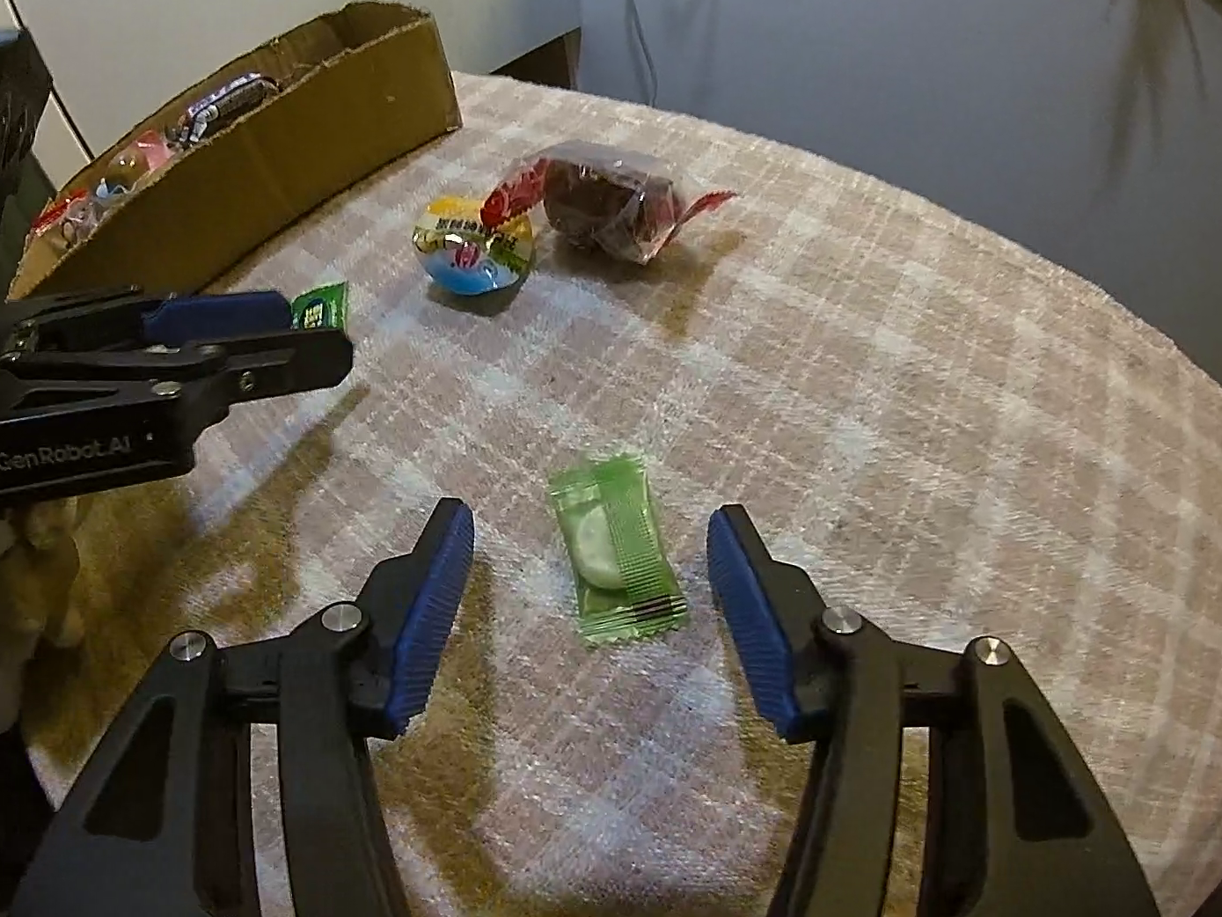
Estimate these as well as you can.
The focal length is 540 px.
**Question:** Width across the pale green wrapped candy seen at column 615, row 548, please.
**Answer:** ~0.022 m

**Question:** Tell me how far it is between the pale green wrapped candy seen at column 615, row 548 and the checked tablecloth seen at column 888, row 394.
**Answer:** ~0.091 m

